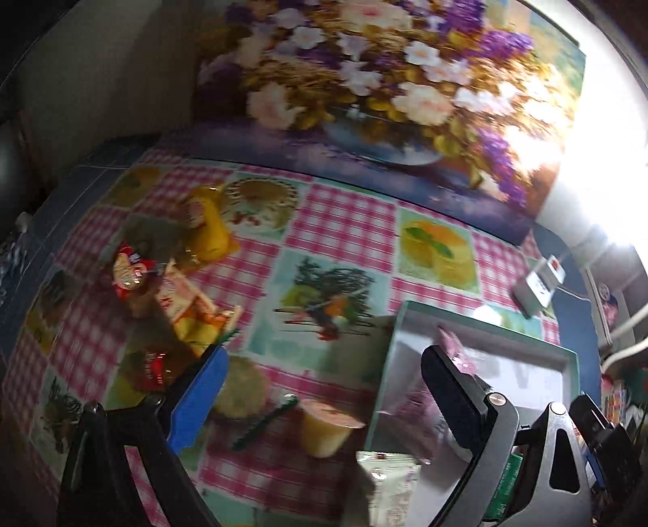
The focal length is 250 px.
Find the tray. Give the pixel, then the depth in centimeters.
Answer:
(478, 328), 21.7 centimeters

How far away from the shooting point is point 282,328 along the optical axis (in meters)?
0.22

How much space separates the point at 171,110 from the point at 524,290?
2.429 feet

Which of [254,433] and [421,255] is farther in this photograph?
[421,255]

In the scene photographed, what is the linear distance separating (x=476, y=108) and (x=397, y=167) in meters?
0.15

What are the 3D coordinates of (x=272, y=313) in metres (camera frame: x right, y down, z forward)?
(-0.047, 0.033, 0.227)

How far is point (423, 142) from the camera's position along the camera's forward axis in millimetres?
278

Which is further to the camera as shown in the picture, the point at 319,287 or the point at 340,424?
the point at 319,287

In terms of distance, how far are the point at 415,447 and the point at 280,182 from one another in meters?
0.35

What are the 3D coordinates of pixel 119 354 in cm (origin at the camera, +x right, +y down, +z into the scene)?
(-20.6, 7.7, 18.0)

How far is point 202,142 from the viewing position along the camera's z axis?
1.109 feet

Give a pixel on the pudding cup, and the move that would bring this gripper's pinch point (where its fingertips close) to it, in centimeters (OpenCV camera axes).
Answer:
(328, 430), offset (0.4, 6.9, 1.7)

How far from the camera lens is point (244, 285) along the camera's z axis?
0.790 ft

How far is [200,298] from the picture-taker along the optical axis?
193 mm

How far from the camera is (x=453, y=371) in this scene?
0.272 ft

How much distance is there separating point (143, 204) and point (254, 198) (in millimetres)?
181

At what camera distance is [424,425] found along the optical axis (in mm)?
150

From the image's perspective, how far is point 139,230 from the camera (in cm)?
26.5

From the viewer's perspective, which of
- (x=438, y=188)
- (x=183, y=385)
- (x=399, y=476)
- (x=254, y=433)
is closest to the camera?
(x=183, y=385)
